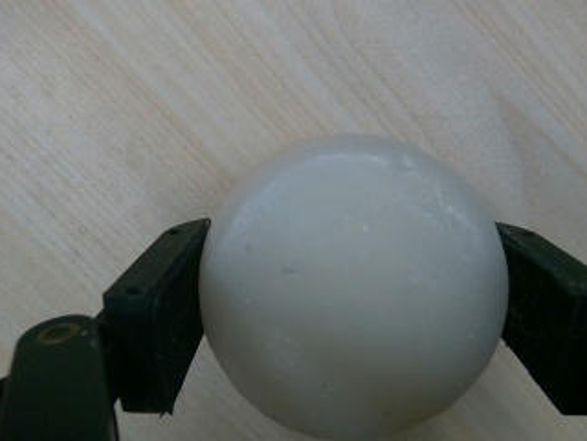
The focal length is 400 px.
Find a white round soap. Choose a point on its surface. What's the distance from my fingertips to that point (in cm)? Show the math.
Where the fingertips would meet: at (342, 243), depth ≈ 11.2 cm
White round soap: at (356, 283), depth ≈ 7.3 cm
Ahead = object depth - fingertip depth = 7.3 - 11.2 = -3.9 cm
Right of the fingertips ≈ 0.0 cm
Down from the fingertips ≈ 0.5 cm
Distance = √(ahead² + right² + down²) = √((-3.9)² + 0.0² + 0.5²) = 3.9 cm
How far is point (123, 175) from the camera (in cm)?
11.1
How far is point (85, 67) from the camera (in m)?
0.11
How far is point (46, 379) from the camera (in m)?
0.05
